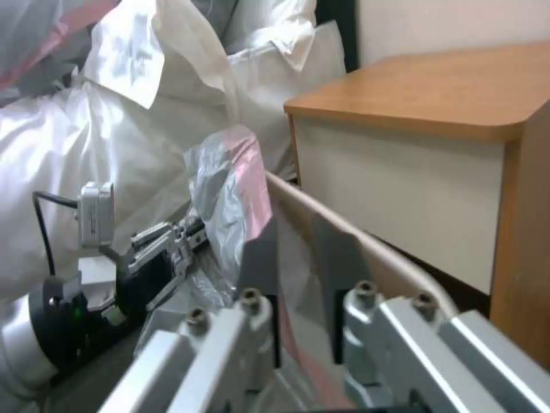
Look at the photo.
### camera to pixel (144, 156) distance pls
45.7 cm

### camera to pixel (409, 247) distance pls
41.1 cm

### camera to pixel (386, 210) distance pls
42.7 cm

